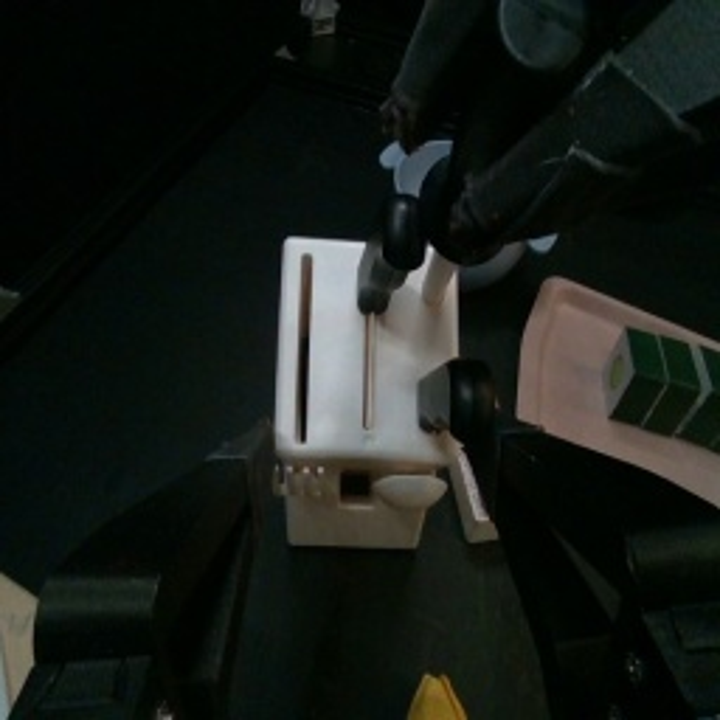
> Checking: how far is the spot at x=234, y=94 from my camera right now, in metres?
Looks like 0.506 metres.
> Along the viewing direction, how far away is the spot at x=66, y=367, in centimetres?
Roughly 30.5 centimetres from the viewpoint.
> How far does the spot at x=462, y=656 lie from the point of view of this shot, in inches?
9.0 inches or so.
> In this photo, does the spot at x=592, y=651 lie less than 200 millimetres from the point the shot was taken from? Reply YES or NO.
YES
